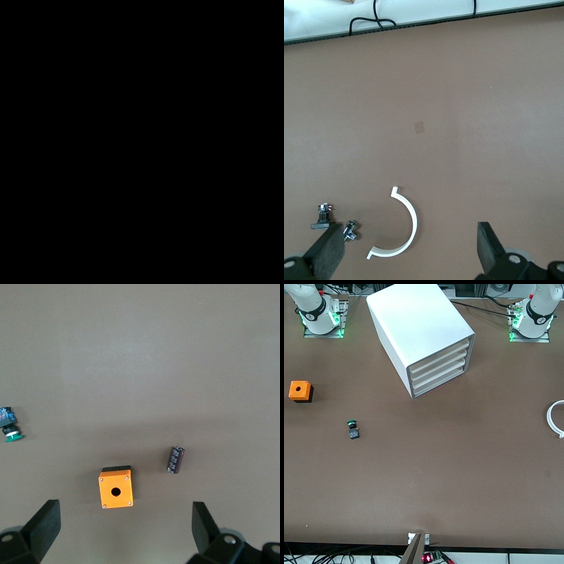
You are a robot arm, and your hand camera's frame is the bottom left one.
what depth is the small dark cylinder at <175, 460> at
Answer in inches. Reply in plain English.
It's roughly 21 inches from the lens.
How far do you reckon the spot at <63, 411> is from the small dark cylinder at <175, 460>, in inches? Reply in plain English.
It's about 12 inches.
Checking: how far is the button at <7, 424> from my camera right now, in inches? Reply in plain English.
Estimated at 20 inches.
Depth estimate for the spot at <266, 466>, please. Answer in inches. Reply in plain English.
That's 23 inches.
